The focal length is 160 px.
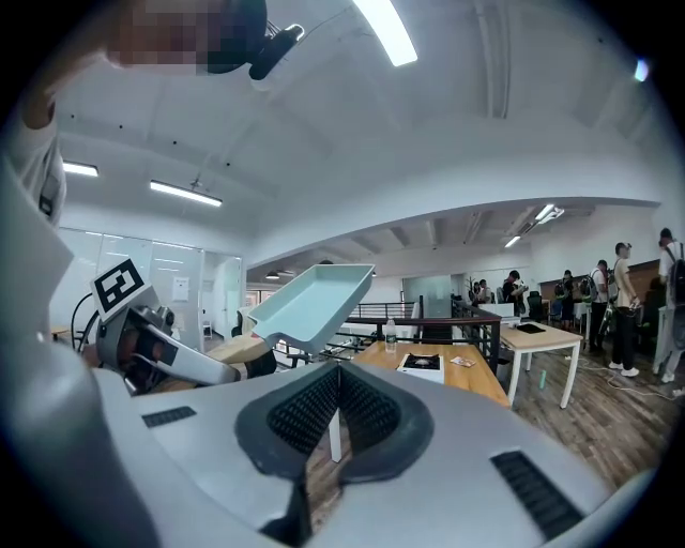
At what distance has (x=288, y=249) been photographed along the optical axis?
9.171 ft

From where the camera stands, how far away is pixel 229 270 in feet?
11.817

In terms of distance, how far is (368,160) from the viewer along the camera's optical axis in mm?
2104

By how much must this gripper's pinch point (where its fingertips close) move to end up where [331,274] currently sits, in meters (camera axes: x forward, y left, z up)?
(0.242, 0.018, 0.061)

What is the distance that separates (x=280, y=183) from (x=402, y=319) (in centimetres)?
334.8

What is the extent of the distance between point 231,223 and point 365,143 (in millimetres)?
3266

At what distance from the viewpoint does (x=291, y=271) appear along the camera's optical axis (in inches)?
256.27

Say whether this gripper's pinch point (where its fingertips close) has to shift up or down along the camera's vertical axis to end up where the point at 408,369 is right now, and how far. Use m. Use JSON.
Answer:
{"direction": "down", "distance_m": 0.449}

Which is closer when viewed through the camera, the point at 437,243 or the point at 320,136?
the point at 320,136

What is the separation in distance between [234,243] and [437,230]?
19.887 feet

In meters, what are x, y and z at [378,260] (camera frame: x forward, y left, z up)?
(7.182, -1.626, 0.810)

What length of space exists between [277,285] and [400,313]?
534.1 cm

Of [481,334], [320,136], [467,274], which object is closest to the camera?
[320,136]

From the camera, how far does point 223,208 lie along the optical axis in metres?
3.018

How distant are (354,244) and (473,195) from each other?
4.691 m

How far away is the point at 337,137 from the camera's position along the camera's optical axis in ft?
6.830

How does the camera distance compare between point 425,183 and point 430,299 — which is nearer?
point 425,183

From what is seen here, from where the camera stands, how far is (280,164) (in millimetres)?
2439

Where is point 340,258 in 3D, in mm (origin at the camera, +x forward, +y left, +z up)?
(6964, 74, 871)

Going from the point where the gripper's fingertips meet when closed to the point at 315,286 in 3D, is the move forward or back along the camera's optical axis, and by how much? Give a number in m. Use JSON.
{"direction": "forward", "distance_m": 0.250}

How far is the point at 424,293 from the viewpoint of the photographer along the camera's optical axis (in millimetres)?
6506

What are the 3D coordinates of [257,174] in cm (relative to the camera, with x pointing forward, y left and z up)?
(258.1, 164.2, 199.8)

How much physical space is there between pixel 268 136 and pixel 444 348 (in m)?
3.509

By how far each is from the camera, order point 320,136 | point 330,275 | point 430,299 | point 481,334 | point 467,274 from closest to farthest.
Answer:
point 330,275, point 320,136, point 481,334, point 467,274, point 430,299

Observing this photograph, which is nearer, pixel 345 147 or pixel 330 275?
pixel 330 275

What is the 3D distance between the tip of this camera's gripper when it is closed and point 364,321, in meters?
1.906

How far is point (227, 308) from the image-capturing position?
11.695 feet
